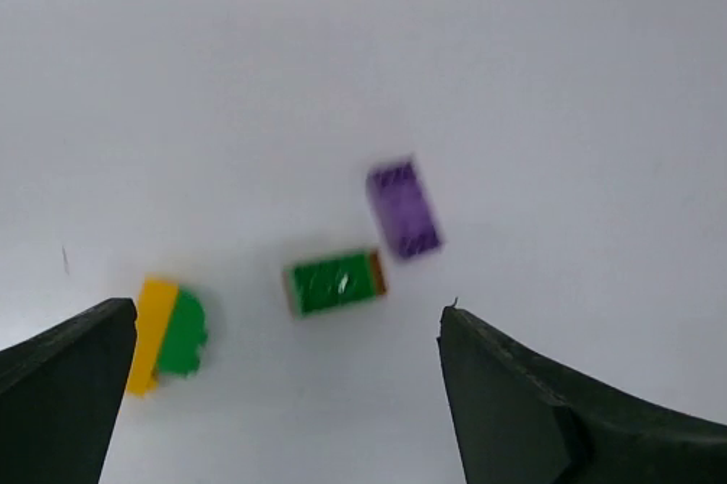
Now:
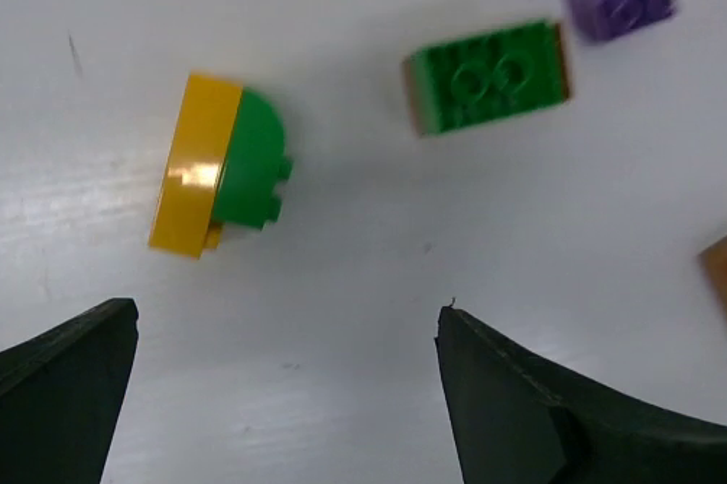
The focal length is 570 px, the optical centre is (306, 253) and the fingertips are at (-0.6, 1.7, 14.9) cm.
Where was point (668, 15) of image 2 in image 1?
[438, 247]
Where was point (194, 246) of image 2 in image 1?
[140, 388]
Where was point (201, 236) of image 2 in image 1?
[147, 381]
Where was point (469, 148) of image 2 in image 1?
[324, 326]
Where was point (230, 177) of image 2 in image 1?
[168, 342]
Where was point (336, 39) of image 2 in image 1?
[239, 255]
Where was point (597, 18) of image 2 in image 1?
[399, 245]
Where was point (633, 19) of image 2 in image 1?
[419, 247]
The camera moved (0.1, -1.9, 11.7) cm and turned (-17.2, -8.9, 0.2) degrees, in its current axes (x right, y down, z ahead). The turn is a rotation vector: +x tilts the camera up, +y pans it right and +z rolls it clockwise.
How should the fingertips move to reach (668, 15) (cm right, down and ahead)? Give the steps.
In image 1: (438, 247)
Lens distortion: small
With the camera's turn undone = (438, 247) rotated by (17.2, 8.9, -0.2) degrees = (546, 64)
Parallax in x = 546 - 668 = -122 px
Pixels from centre = 546 - 306 = 240 px
Depth = (focal length · move right - pixels from centre · move ahead) / parallax = (570 · 0.1 - 240 · 11.7) / (-122) = (57 - 2808) / (-122) = -2751 / (-122) = 22.5 cm
Right of the camera ≈ 14.5 cm
Down from the camera ≈ -9.6 cm
From the fingertips = (right, down, depth) - fingertips = (14.5, -9.6, 22.5) - (-0.6, 1.7, 14.9) = (15.1, -11.3, 7.6) cm
Between the fingers? no
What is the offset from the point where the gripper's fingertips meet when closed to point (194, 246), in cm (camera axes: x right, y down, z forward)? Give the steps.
In image 1: (140, 388)
Lens distortion: small
With the camera's turn undone = (140, 388) rotated by (17.2, 8.9, -0.2) degrees = (236, 213)
Parallax in x = 236 - 194 = 42 px
Pixels from centre = 236 - 306 = -70 px
Depth = (focal length · move right - pixels from centre · move ahead) / parallax = (570 · 0.1 - (-70) · 11.7) / 42 = (57 - (-819)) / 42 = 876 / 42 = 20.9 cm
Right of the camera = (x - centre x) · depth / focal length = (194 - 306) · 20.9 / 570 = -4.1 cm
Down from the camera = (y - centre y) · depth / focal length = (246 - 253) · 20.9 / 570 = -0.3 cm
From the fingertips = (right, down, depth) - fingertips = (-4.1, -0.3, 20.9) - (-0.6, 1.7, 14.9) = (-3.5, -2.0, 6.0) cm
Between the fingers? no
